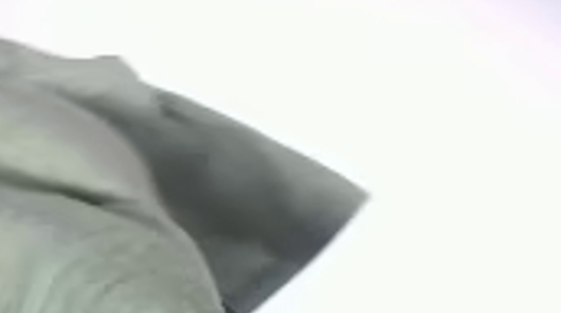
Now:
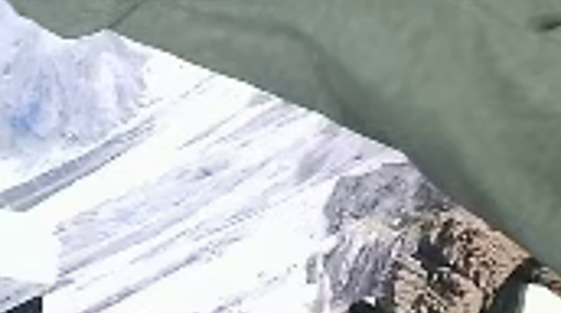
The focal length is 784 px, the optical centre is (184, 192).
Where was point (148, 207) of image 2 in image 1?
out of view
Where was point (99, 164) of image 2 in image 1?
out of view
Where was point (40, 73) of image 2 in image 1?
out of view
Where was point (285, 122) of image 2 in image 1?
out of view
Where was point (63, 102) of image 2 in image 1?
out of view
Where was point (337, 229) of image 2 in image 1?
out of view
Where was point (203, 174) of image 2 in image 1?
out of view
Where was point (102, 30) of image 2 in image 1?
out of view
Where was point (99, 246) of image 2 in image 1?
out of view
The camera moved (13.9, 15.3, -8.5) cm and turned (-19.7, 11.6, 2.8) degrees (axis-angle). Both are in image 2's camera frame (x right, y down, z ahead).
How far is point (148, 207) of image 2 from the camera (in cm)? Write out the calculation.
Match in image 1: out of view, so can't triangulate
Depth by eye: about 48.1 cm
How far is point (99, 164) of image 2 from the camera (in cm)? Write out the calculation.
Match in image 1: out of view, so can't triangulate
Depth by eye: about 47.6 cm
